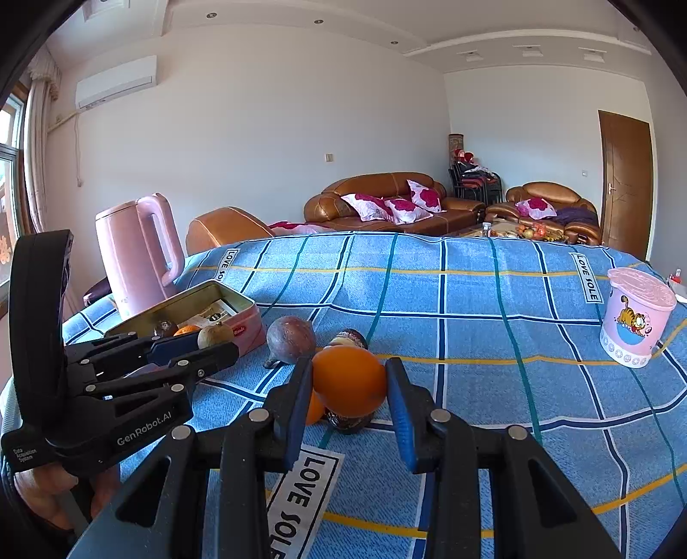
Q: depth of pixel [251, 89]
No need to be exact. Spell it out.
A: One hundred eighty-one centimetres.
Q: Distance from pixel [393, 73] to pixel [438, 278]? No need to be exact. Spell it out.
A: Three hundred eighty-three centimetres.
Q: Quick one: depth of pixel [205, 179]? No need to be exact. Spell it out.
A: One hundred ninety-one centimetres.
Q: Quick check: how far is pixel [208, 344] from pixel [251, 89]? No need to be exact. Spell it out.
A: Two hundred seventy-two centimetres.
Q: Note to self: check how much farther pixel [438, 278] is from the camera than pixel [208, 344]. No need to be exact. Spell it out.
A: Eighteen centimetres.
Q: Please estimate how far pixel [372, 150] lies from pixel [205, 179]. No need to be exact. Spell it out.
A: One hundred ninety-four centimetres.
